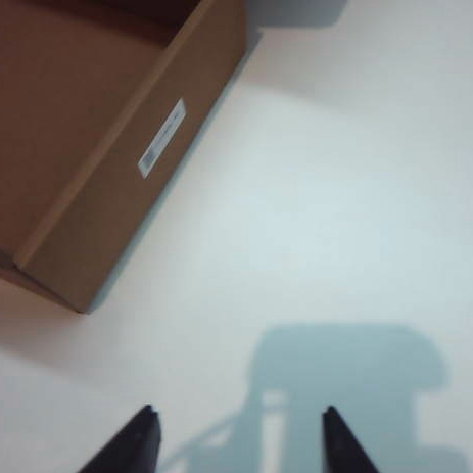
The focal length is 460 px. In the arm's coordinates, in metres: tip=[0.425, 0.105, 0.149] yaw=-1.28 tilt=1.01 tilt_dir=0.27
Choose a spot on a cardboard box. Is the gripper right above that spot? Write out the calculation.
Cardboard box: pixel (85, 97)
Where the gripper would land: (260, 449)
Offset right in the picture ≈ -0.110 m
Offset up in the picture ≈ 0.186 m
Picture right, in the arm's axes = (cos(yaw), sin(yaw)) = (cos(-1.28), sin(-1.28)) = (0.287, -0.958)
Picture up, in the arm's axes = (-sin(yaw), cos(yaw)) = (0.958, 0.287)
Move = offset right · picture right + offset up · picture up = -0.110 · (0.287, -0.958) + 0.186 · (0.958, 0.287) = (0.147, 0.159) m
Goal = tip + move = (0.425, 0.105) + (0.147, 0.159) = (0.572, 0.264) m
Length of the move = √(0.147² + 0.159²) = 0.217 m
Lined up (within 0.02 m)? 0.217 ≥ 0.02, so no
